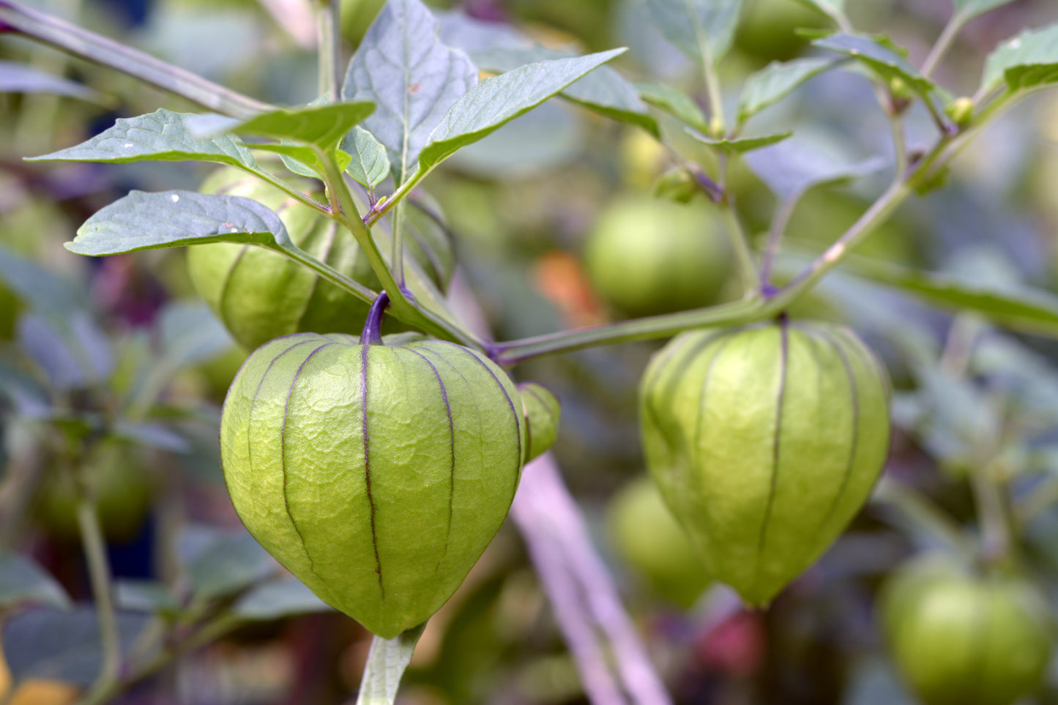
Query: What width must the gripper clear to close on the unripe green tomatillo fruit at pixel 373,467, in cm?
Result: 4.2
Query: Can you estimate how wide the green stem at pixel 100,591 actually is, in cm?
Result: 0.4
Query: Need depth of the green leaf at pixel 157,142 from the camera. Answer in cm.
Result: 19.4
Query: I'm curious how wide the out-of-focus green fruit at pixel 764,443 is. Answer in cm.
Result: 4.2
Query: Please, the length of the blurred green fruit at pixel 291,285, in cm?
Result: 4.4
